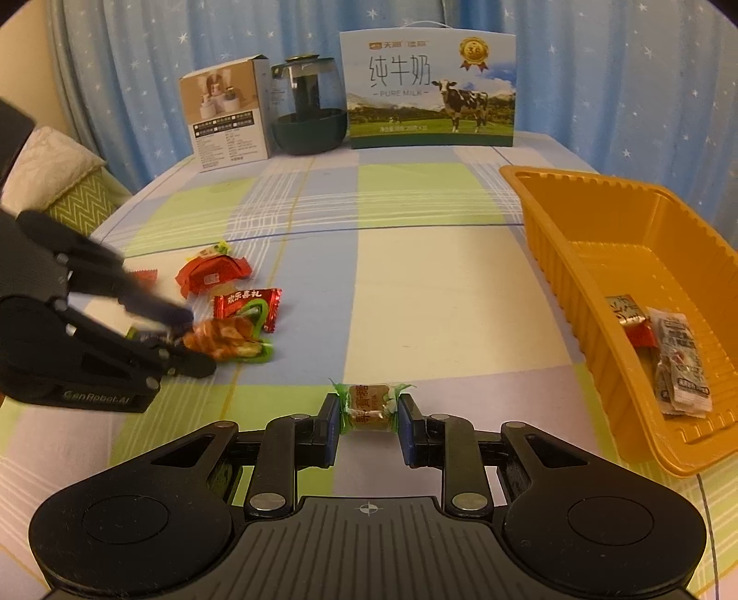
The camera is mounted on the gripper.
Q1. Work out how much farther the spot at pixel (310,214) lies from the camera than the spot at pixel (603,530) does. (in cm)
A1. 31.2

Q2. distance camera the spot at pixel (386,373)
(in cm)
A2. 20.5

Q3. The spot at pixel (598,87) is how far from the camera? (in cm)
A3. 48.2

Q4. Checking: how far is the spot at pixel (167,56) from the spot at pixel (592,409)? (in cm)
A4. 127.7

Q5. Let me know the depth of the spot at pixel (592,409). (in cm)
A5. 17.0

